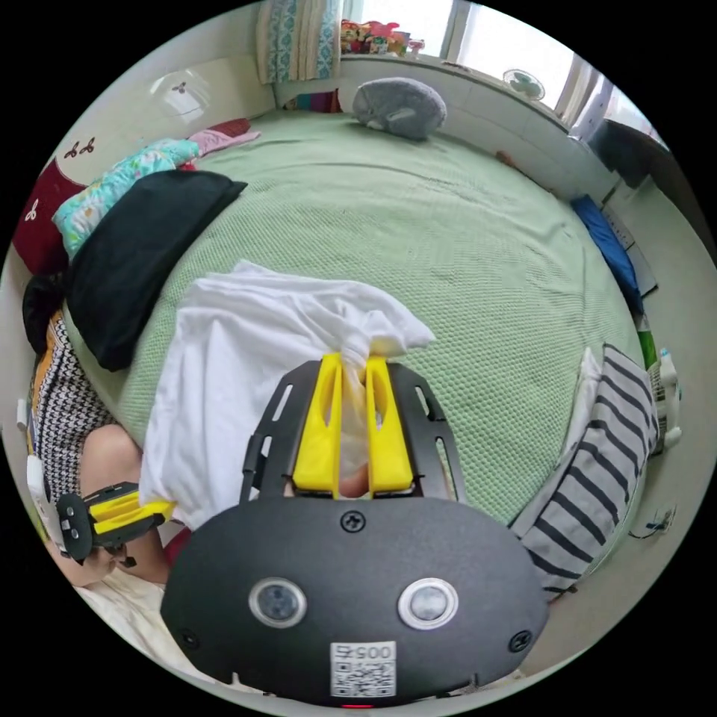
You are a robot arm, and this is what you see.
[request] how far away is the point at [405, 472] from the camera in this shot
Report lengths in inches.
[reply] 2.4
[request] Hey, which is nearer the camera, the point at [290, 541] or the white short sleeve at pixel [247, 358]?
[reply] point at [290, 541]
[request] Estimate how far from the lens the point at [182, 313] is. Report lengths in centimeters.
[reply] 19.2
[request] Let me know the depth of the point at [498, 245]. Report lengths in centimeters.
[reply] 27.2
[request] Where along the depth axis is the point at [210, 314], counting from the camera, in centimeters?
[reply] 18.9
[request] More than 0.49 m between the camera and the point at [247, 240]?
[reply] Nope
